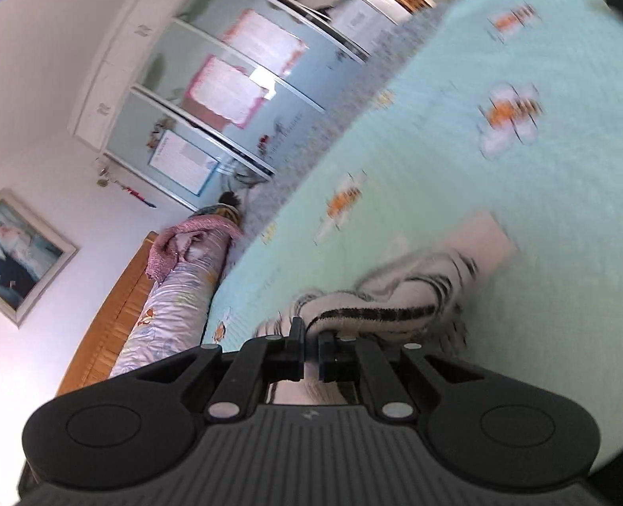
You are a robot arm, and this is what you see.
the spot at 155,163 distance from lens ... 245 cm
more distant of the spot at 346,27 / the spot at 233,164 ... the spot at 233,164
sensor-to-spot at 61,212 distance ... 161 cm
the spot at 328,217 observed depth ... 66 cm
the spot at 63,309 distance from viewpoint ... 124 cm
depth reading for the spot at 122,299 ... 146 cm
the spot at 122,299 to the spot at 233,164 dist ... 156 cm
